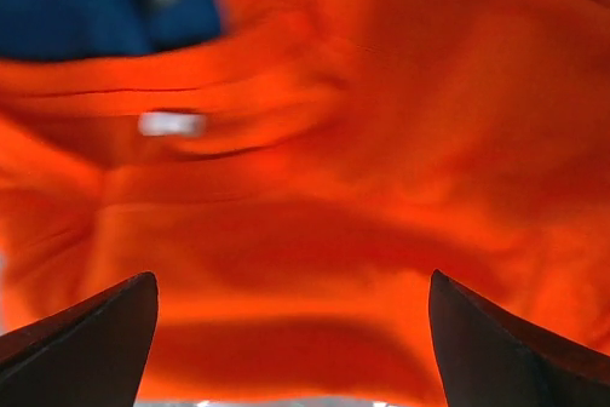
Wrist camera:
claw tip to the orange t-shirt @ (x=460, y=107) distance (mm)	113
